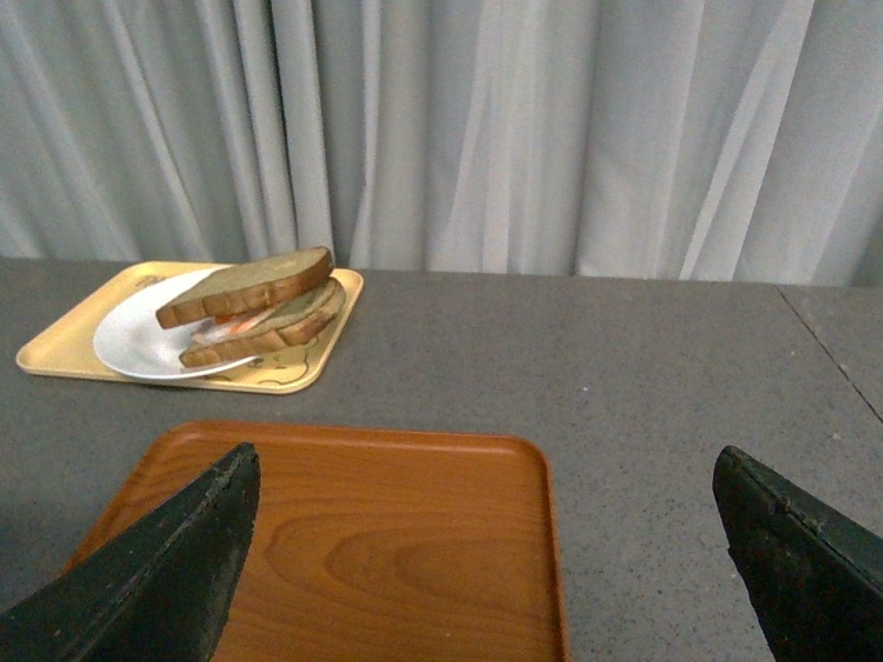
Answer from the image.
how much left or right till im lined up with the wooden tray at (406, 545)
(A) 3cm to the right (B) 3cm to the left
(B) 3cm to the left
How far across, left or right, is the slice at (308, 313) from the jaws?
(A) 12cm to the left (B) 12cm to the right
(A) 12cm to the left
What's the image-vertical offset of the wooden tray at (406, 545) from the gripper's line in the wrist camera?
(A) 23cm up (B) 23cm down
(B) 23cm down
Along the gripper's pointing direction, would the slice at (308, 313) lie beyond a 20cm advance?
(A) No (B) Yes
(B) Yes
How much farther forward along the gripper's axis is the wooden tray at (406, 545) than the fingertips?
(A) 36cm (B) 17cm (C) 78cm
(B) 17cm
